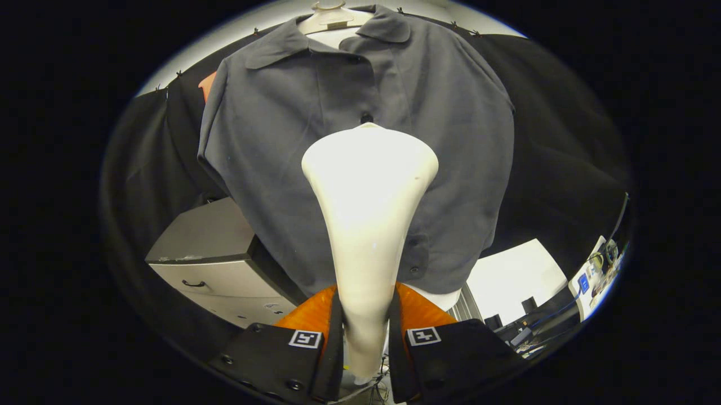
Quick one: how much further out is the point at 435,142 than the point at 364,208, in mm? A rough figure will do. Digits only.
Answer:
107
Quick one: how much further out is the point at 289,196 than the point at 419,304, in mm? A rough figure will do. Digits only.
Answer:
145
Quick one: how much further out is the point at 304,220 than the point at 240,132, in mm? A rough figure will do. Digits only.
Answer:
76
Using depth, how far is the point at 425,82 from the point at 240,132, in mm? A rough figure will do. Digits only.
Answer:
261
